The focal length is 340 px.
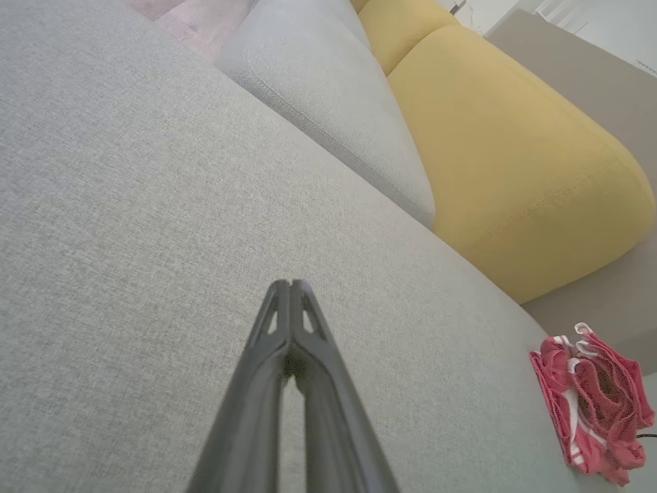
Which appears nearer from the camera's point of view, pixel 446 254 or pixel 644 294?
pixel 446 254

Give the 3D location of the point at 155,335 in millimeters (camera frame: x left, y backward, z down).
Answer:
(90, -163, 46)

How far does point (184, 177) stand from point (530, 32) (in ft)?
5.850

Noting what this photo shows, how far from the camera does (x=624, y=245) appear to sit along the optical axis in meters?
0.771

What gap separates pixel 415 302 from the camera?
1.168ft

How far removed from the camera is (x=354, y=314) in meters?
0.278

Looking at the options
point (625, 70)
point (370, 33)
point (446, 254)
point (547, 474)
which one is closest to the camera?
point (547, 474)

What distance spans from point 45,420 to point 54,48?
261mm

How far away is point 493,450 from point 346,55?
971 mm

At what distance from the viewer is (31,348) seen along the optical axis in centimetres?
12.5

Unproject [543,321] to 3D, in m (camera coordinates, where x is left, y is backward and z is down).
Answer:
(-0.536, -0.887, 0.189)

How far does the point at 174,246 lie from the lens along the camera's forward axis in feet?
0.648

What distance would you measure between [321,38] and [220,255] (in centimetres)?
87.4

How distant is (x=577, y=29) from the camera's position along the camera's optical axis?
5.472 feet

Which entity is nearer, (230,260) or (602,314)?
(230,260)

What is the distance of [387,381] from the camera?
0.263m

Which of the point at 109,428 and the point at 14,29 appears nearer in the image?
the point at 109,428

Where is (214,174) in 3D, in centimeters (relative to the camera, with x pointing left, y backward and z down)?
(9.0, -25.9, -5.8)

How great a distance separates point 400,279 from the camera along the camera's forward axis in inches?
14.16

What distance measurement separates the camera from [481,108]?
0.965 metres

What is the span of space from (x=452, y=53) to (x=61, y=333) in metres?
1.420

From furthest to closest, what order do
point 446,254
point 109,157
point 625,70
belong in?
point 625,70 > point 446,254 > point 109,157

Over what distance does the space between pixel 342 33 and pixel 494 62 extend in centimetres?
48.8
